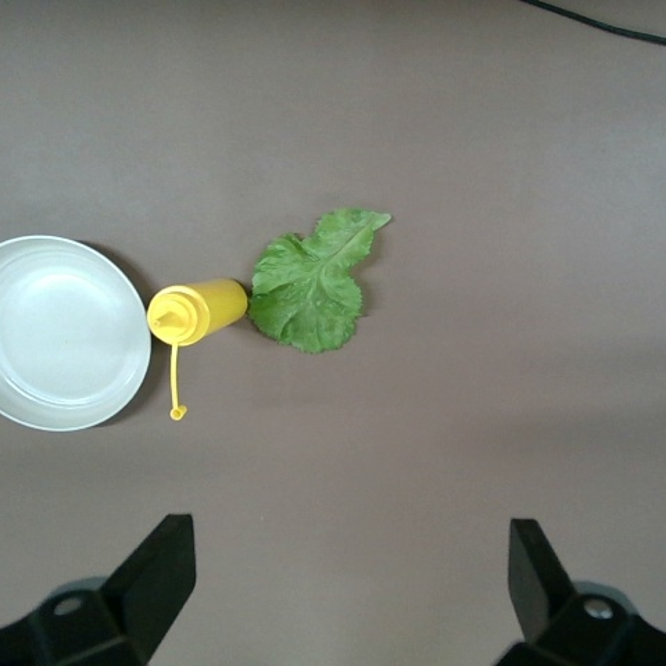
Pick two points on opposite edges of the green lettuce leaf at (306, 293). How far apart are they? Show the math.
True size ≈ 13.9 cm
Endpoints: (290, 344), (332, 213)
Size in pixels = sqrt((332 - 290)^2 + (344 - 213)^2) = 138 px
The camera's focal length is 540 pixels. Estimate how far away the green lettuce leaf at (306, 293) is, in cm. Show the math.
Depth = focal length * true size / size in pixels = 540 * 13.9 / 138 = 54.4 cm
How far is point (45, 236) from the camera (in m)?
0.51
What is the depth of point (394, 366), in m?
0.56
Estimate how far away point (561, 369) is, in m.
0.57
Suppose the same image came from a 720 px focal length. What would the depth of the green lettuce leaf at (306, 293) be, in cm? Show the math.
Depth = focal length * true size / size in pixels = 720 * 13.9 / 138 = 72.5 cm
